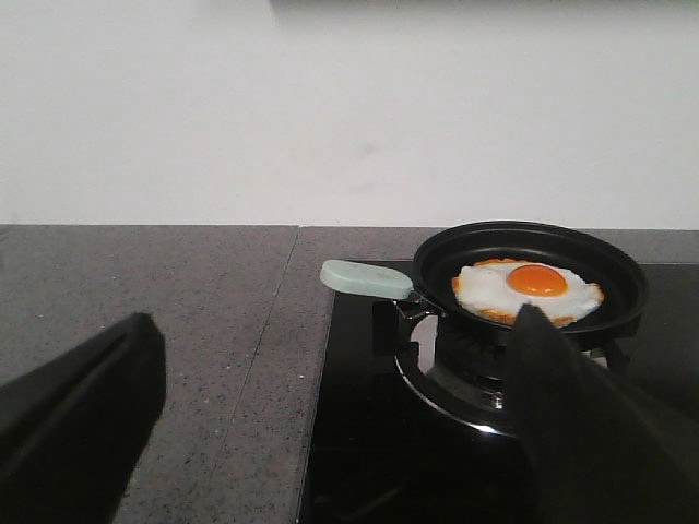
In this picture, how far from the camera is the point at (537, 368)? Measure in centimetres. approximately 9.4 centimetres
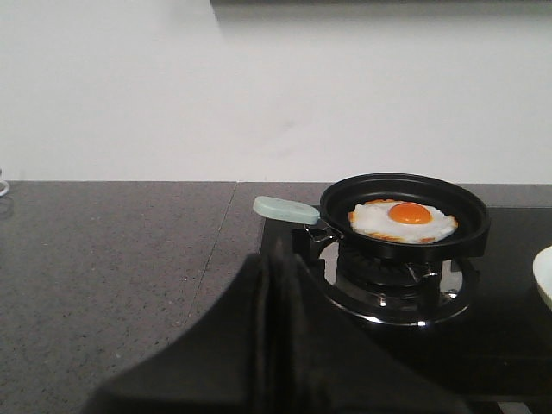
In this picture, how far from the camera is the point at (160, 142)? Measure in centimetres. approximately 71.1 centimetres
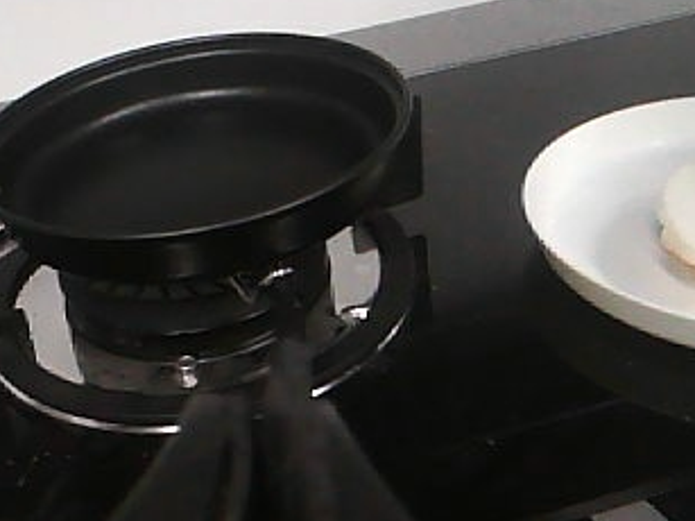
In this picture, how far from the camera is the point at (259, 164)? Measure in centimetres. approximately 43.3 centimetres
